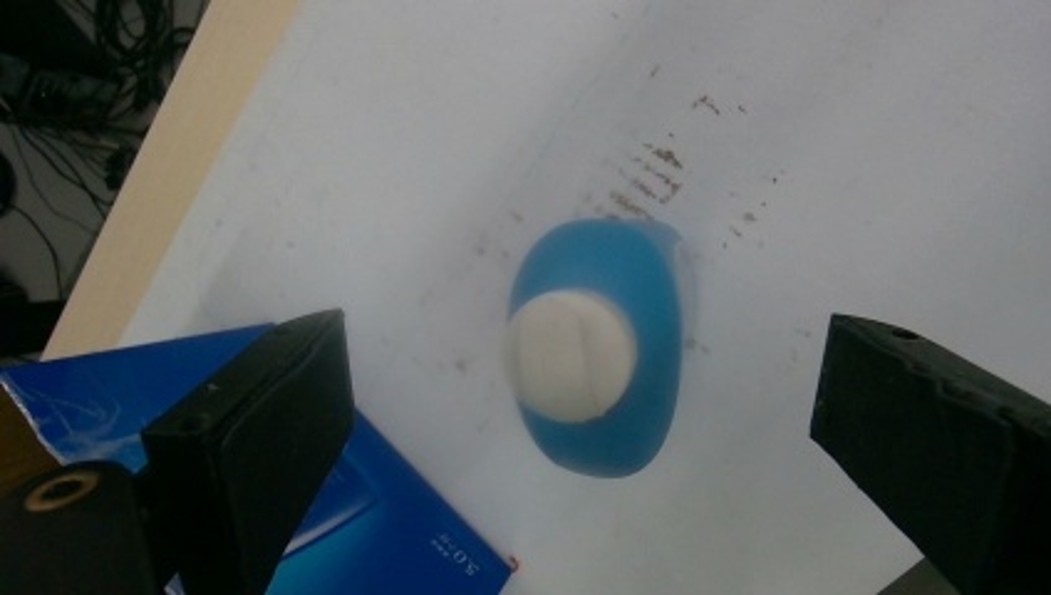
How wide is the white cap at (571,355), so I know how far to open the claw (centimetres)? About 3 cm.
